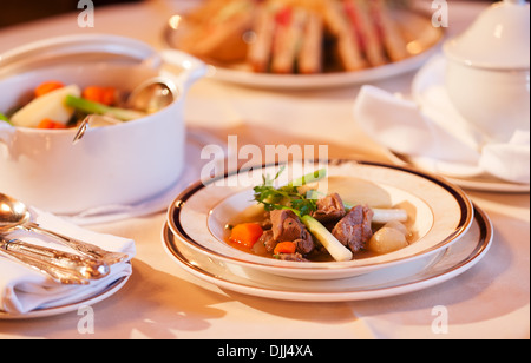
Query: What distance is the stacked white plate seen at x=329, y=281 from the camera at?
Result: ~81 cm
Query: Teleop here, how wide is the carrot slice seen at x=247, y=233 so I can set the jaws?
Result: ~3 cm
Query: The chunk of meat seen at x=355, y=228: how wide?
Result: ~3 cm
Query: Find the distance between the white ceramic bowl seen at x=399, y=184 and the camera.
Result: ~92 cm
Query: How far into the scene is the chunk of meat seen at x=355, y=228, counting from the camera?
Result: ~84 cm
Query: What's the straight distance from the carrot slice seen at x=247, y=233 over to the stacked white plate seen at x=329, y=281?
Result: ~9 cm
